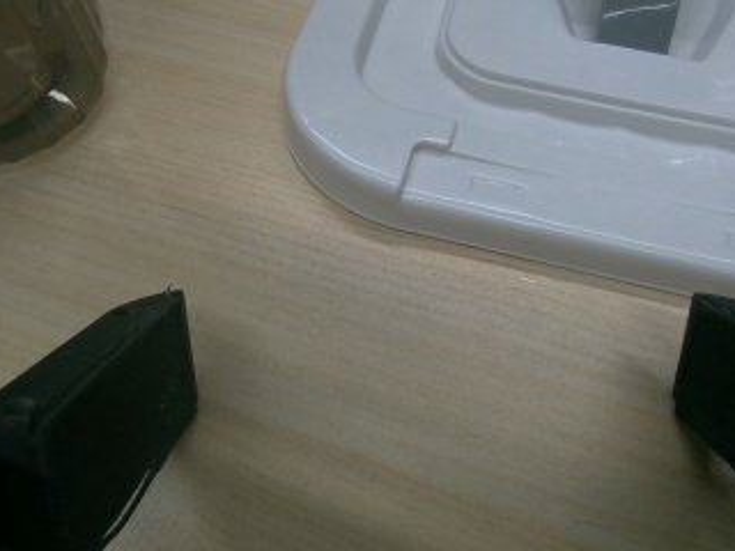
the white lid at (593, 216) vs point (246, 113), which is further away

Point (246, 113).

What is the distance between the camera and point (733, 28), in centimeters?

12.4 cm.

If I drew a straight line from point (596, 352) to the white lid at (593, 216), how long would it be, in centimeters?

2.8 cm.

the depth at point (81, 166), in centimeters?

12.7 cm.

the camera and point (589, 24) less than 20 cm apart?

Yes.

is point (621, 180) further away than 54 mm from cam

Yes.

